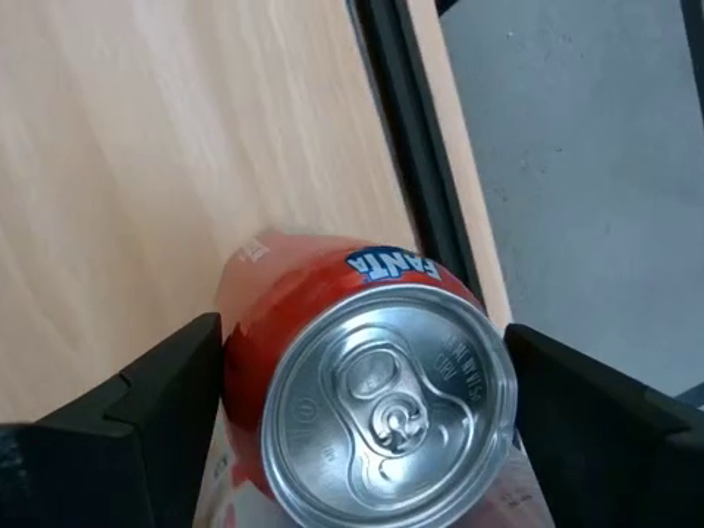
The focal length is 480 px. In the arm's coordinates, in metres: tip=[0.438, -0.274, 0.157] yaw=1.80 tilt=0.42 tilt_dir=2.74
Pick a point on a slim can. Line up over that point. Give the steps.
Slim can: at (371, 380)
Spot straight below the gripper: (371, 347)
Error right in the image ≈ -0.006 m
Error up in the image ≈ -0.003 m
Image right, in the arm's axes = (cos(yaw), sin(yaw)) = (cos(1.80), sin(1.80)) = (-0.227, 0.974)
Image up, in the arm's axes = (-sin(yaw), cos(yaw)) = (-0.974, -0.227)
Move = error right * image right + error up * image up = -0.006 * (-0.227, 0.974) + (-0.003) * (-0.974, -0.227) = (0.004, -0.005) m
Target = tip + move = (0.438, -0.274) + (0.004, -0.005) = (0.442, -0.279) m
Length of the move = sqrt(0.004^2 + (-0.005)^2) = 0.006 m
Lined up before moving (within 0.02 m)? 0.006 < 0.02, so yes
